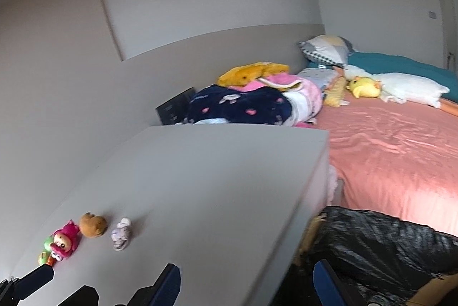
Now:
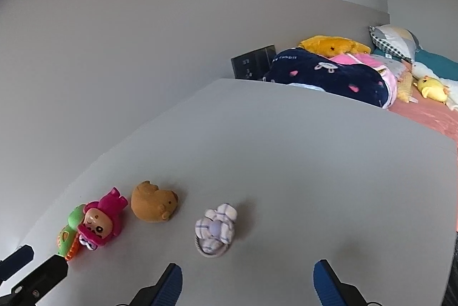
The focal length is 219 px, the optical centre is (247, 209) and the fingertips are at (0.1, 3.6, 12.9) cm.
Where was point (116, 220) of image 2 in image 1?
[73, 240]
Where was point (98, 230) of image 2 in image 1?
[62, 246]
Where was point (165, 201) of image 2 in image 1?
[97, 222]
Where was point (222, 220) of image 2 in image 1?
[122, 226]
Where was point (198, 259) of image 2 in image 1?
[116, 254]
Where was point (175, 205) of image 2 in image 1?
[105, 225]
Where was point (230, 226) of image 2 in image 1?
[126, 229]
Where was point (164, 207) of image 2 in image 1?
[96, 226]
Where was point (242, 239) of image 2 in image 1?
[138, 236]
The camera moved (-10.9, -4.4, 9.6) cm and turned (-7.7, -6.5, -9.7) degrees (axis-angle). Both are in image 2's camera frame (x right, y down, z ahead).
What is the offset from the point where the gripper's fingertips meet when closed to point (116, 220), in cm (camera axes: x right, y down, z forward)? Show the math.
Match in image 1: (73, 240)
Lens distortion: large, but it mostly cancels out here
Corrected for the turn = (73, 240) rotated by (7.7, 6.5, 9.7) degrees = (110, 184)
Disparity in y = 184 - 220 = -36 px
Pixels from centre = 184 - 209 = -25 px
Depth = (focal length · move down - pixels from centre · move ahead) / disparity = (219 · (-4.4) - (-25) · 9.6) / (-36) = (-963.6 - (-240)) / (-36) = -723.6 / (-36) = 20.1 cm
Right of the camera ≈ -13.9 cm
Down from the camera ≈ 1.1 cm
From the fingertips = (right, down, depth) - fingertips = (-13.9, 1.1, 20.1) - (0.1, 3.6, 12.9) = (-14.0, -2.5, 7.2) cm
Between the fingers? no
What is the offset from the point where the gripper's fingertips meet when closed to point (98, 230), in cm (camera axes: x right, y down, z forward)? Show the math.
Match in image 1: (62, 246)
Lens distortion: large, but it mostly cancels out here
Corrected for the turn = (62, 246) rotated by (7.7, 6.5, 9.7) degrees = (101, 188)
Disparity in y = 188 - 230 = -42 px
Pixels from centre = 188 - 209 = -21 px
Depth = (focal length · move down - pixels from centre · move ahead) / disparity = (219 · (-4.4) - (-21) · 9.6) / (-42) = (-963.6 - (-201.6)) / (-42) = -762 / (-42) = 18.1 cm
Right of the camera ≈ -15.0 cm
Down from the camera ≈ 2.1 cm
From the fingertips = (right, down, depth) - fingertips = (-15.0, 2.1, 18.1) - (0.1, 3.6, 12.9) = (-15.1, -1.5, 5.2) cm
Between the fingers? no
